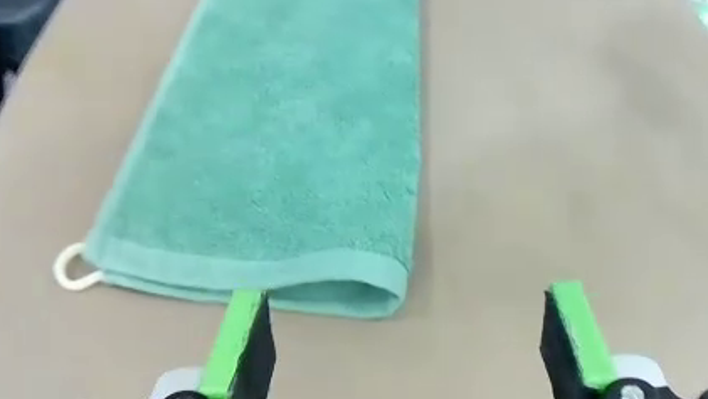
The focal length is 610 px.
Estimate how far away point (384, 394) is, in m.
0.283
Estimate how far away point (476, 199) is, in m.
0.373
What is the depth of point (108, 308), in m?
0.288
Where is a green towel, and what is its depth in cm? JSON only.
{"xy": [268, 175], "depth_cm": 35.9}
